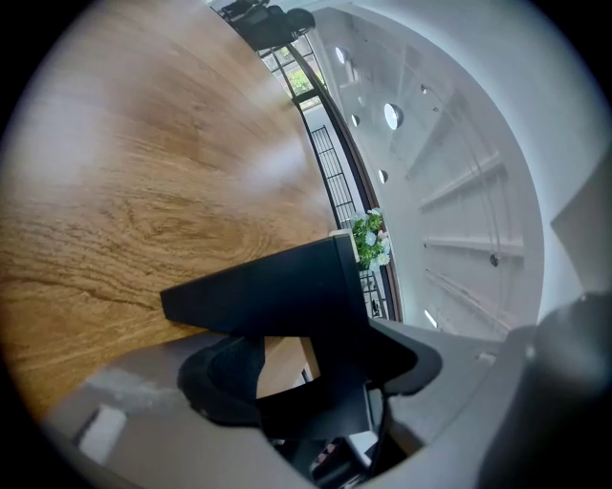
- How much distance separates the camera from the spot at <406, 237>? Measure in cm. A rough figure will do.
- Approximately 454 cm
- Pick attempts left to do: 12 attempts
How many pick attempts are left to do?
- There are 12 pick attempts left to do.
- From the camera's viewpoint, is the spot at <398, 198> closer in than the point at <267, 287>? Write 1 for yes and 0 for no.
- 0
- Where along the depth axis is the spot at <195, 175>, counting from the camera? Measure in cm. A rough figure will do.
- Approximately 10 cm
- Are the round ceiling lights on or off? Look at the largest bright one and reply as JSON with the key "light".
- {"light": "on"}
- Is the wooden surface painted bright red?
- No, it's brown.
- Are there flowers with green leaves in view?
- Yes, there is a bunch of pale flowers with green leaves.
